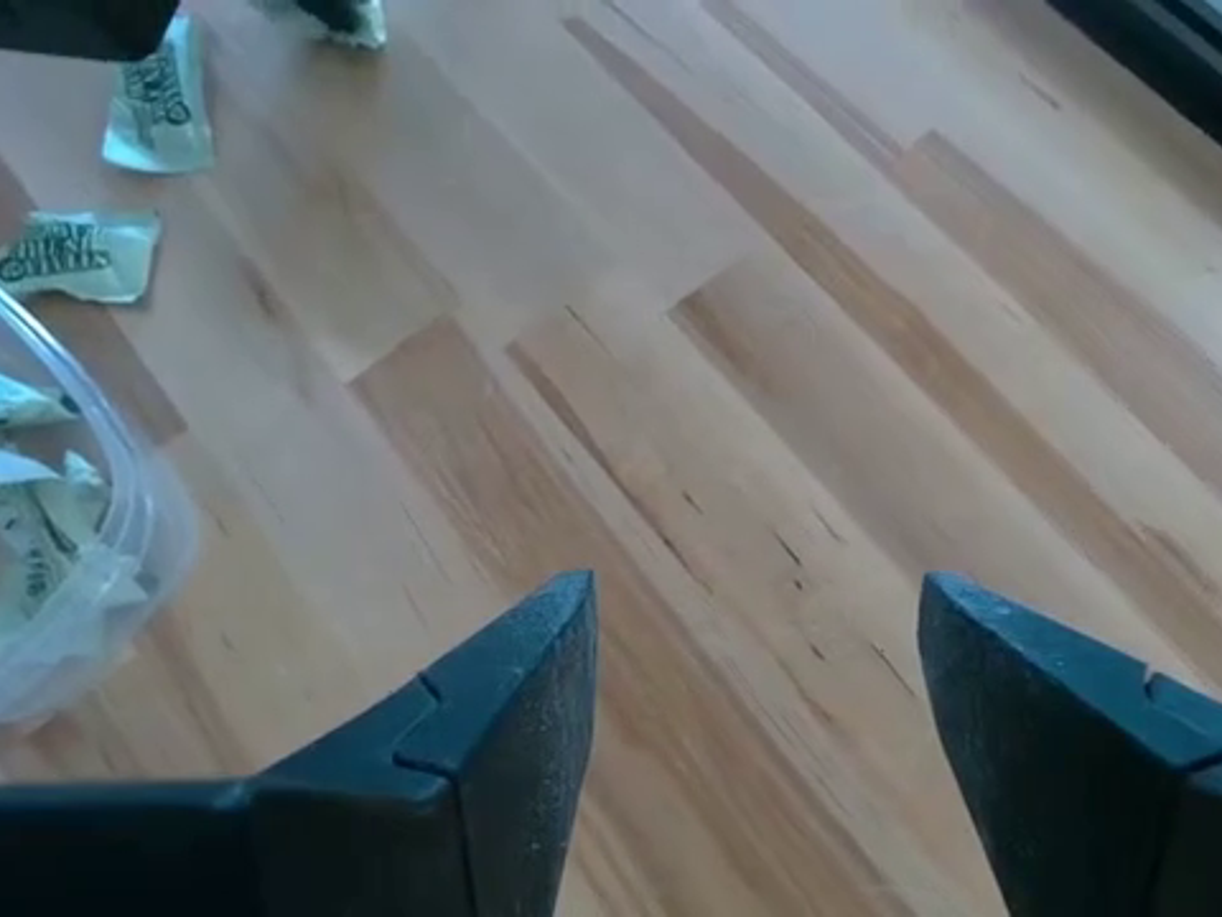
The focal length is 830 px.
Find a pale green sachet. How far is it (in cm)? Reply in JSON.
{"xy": [159, 136], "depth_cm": 27.3}
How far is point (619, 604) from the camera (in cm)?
23.1
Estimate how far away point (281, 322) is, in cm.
25.6
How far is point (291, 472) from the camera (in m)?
0.24
